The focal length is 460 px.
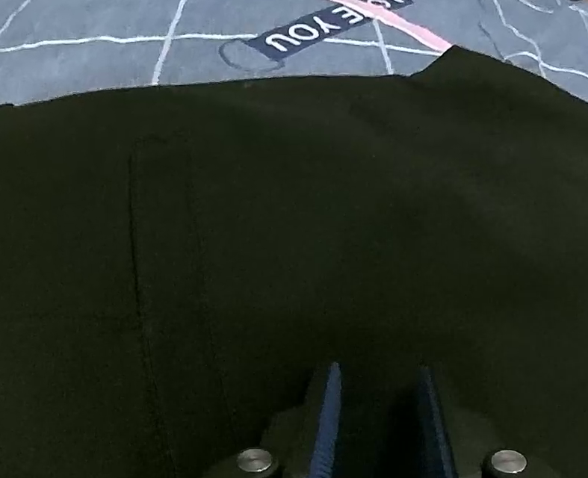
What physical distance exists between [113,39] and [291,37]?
0.101 m

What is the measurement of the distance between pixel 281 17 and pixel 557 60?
207 mm

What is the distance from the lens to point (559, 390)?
0.118 meters

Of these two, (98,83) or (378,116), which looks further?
(98,83)

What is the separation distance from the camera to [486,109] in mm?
197

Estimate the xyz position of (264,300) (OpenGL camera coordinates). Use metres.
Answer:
(-0.008, -0.017, -0.124)

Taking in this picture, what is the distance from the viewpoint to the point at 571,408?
114mm

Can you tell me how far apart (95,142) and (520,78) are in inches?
7.92

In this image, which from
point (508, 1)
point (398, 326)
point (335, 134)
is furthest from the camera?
point (508, 1)

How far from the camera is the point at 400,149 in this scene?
0.167m

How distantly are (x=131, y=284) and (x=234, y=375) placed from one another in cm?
3.7

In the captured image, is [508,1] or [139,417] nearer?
[139,417]

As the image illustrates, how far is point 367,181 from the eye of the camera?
6.00 inches

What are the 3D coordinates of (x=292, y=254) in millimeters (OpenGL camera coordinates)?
(0, -4, -133)

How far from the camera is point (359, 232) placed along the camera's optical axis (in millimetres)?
140

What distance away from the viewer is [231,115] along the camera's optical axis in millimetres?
161

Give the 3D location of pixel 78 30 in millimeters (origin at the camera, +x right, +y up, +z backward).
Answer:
(-131, 121, -231)

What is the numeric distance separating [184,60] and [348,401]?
184mm

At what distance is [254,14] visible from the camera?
257 millimetres

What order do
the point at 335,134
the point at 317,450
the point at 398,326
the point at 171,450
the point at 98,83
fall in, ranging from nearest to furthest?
the point at 317,450 → the point at 171,450 → the point at 398,326 → the point at 335,134 → the point at 98,83

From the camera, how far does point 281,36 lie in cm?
24.4
